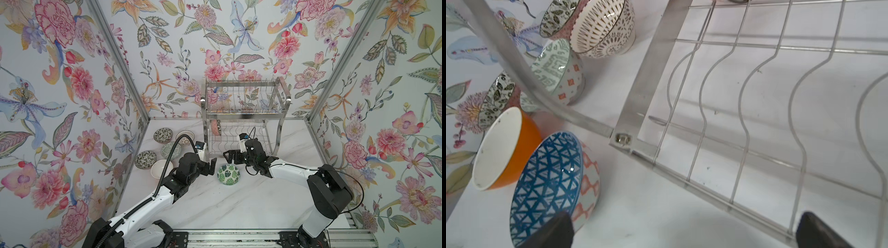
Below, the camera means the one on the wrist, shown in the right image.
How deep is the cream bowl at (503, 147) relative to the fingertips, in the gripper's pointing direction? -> 246 mm
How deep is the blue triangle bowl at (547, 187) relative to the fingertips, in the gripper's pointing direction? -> 153 mm
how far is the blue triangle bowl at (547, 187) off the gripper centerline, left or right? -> left 170 mm
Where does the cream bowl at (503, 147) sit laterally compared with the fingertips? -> left 294 mm
